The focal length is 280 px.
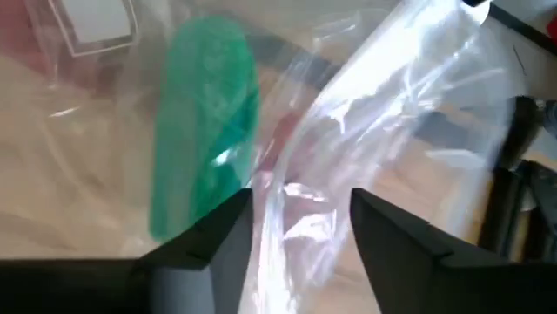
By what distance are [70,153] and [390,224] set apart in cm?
22.6

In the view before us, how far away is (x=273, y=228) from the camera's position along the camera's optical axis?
21.5cm

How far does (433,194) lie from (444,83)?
115 millimetres

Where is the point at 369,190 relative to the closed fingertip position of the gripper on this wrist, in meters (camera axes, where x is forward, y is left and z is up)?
(0.133, -0.068, -0.012)

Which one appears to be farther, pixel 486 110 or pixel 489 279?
pixel 486 110

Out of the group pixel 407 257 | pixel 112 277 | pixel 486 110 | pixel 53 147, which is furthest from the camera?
pixel 486 110

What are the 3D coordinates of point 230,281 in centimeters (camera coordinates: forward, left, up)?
(7.1, 1.2, -3.2)

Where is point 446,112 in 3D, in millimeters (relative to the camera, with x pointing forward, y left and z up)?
(275, -165, 42)

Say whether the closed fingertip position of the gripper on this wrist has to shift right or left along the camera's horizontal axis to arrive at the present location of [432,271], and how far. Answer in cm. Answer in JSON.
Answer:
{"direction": "right", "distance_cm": 2.2}

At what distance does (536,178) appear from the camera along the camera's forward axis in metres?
0.264

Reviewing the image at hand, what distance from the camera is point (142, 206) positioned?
0.684 ft

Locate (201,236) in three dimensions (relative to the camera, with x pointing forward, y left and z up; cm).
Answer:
(6.7, 1.8, -1.9)

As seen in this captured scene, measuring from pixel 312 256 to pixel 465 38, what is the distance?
10.75 inches

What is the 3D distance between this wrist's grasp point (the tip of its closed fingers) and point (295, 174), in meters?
0.117

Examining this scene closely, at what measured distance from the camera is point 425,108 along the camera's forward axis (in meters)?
0.269

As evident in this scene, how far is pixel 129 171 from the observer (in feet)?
0.689

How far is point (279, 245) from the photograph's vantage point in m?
0.217

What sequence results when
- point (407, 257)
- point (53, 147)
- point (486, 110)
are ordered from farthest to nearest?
point (486, 110) > point (53, 147) > point (407, 257)

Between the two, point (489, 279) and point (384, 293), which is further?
point (384, 293)

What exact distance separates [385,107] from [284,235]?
147 millimetres

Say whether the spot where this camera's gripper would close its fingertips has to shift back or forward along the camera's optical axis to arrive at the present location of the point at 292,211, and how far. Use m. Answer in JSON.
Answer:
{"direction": "forward", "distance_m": 0.113}

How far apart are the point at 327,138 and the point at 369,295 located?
0.134 m

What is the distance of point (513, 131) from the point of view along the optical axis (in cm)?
27.3

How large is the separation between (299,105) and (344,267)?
0.139 m

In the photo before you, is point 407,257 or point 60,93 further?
point 60,93

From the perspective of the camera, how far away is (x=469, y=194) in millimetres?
259

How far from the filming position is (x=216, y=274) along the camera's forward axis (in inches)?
2.37
